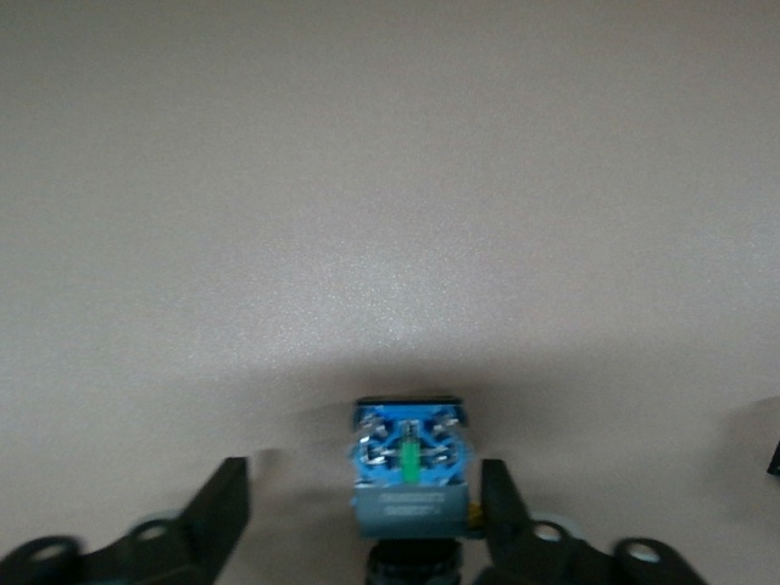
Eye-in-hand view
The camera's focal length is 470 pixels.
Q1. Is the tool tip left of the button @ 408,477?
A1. yes

